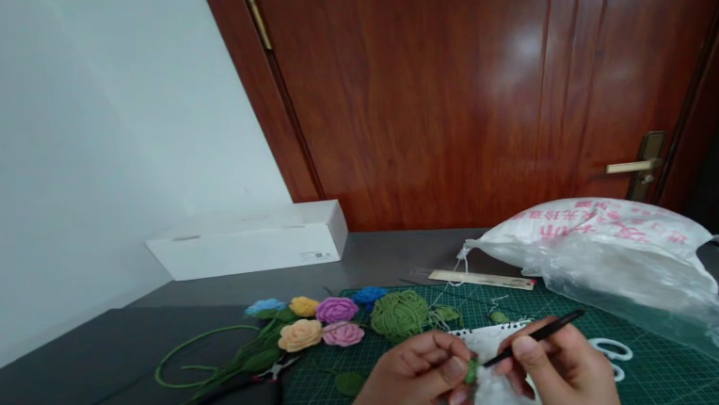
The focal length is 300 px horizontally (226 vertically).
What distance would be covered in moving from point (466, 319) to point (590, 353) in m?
0.257

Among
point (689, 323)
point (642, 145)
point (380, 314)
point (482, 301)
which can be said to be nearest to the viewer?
point (689, 323)

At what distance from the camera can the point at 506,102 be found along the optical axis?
69.2cm

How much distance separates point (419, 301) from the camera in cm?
41.1

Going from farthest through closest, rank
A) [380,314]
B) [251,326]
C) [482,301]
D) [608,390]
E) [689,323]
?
1. [251,326]
2. [482,301]
3. [380,314]
4. [689,323]
5. [608,390]

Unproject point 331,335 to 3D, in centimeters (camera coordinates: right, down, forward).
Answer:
(-4.1, 23.7, 39.8)

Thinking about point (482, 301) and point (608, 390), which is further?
point (482, 301)

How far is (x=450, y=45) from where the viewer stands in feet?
2.267

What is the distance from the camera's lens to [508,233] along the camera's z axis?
43.0 cm

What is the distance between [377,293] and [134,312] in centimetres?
45.6

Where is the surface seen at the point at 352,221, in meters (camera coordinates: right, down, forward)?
(-0.021, 0.078, 0.959)

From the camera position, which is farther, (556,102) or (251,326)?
(556,102)

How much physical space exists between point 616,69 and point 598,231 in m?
0.558

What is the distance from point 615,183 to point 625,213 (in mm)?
377

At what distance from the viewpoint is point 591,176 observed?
67.3 cm

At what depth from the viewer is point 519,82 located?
0.670m

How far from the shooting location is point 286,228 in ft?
2.280

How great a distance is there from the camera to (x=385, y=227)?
0.926 metres

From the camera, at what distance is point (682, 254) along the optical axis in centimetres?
25.5

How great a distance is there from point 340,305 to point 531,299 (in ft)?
1.011

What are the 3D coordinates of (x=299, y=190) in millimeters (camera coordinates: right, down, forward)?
(-155, -35, 934)

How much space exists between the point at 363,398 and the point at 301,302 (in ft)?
0.985

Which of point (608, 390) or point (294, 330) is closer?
point (608, 390)
